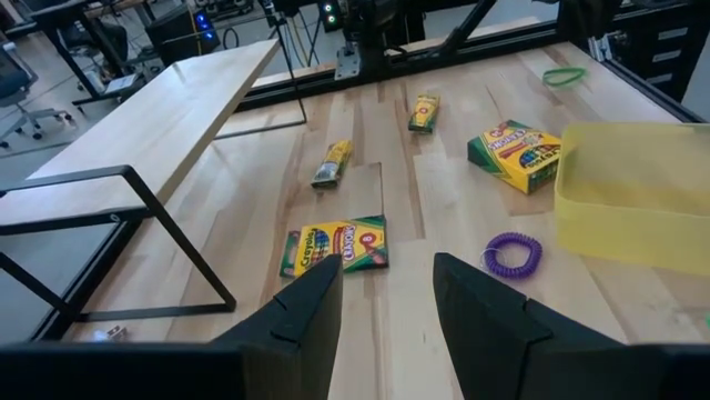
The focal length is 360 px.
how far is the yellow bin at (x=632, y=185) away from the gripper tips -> 37.7 centimeters
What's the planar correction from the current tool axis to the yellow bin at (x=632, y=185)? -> right by 27.2 centimeters and down by 5.2 centimeters
